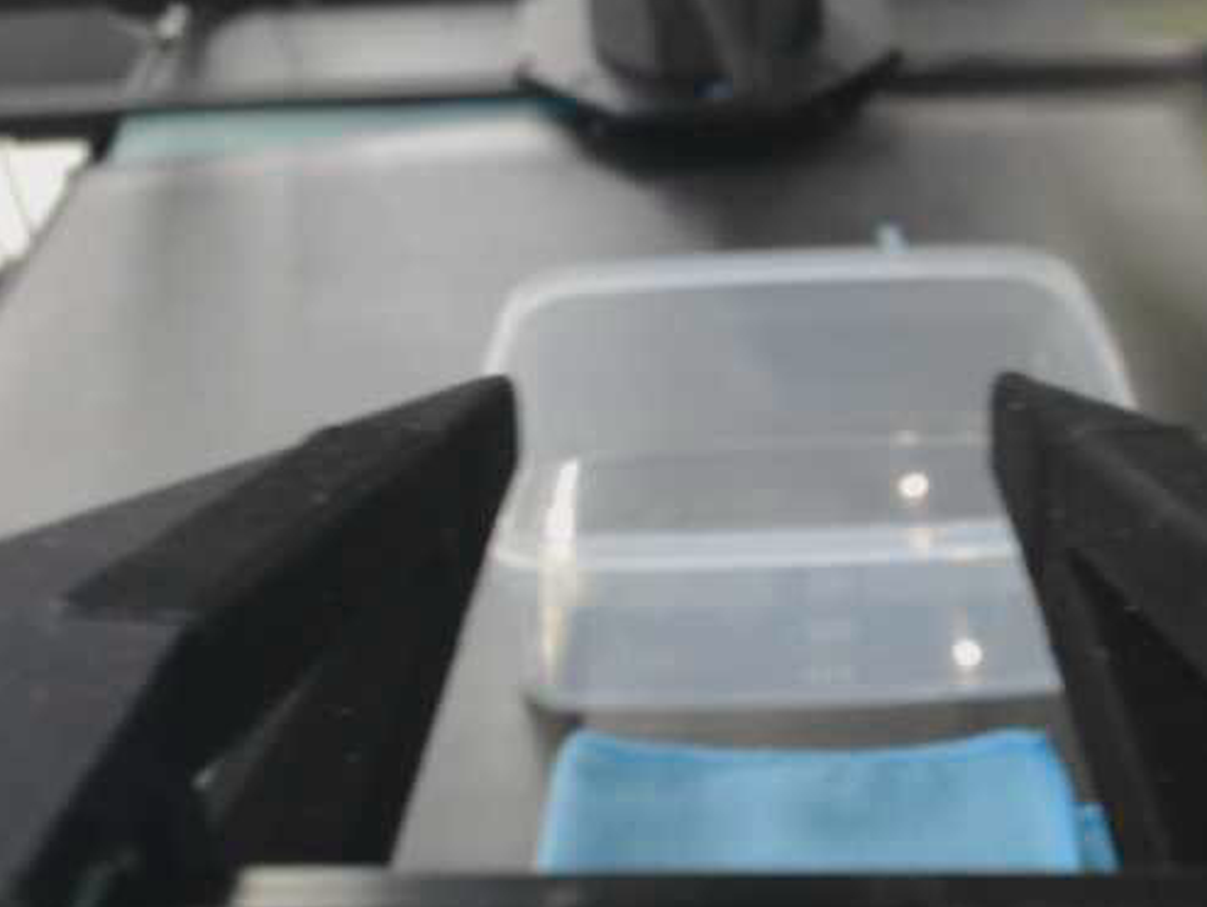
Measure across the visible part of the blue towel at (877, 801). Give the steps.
Actual span: about 14.3 cm
Edge pixels: (548, 801), (1076, 801)
Span in pixels = 1076 - 548 = 528 px
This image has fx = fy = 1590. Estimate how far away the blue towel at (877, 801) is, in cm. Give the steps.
Distance from the camera = focal length * actual span / span in pixels = 1590 * 14.3 / 528 = 43.1 cm
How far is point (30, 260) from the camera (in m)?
0.706
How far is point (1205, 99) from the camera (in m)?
0.766
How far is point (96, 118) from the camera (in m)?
0.799
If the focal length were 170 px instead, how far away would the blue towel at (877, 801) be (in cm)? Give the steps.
Distance from the camera = focal length * actual span / span in pixels = 170 * 14.3 / 528 = 4.6 cm
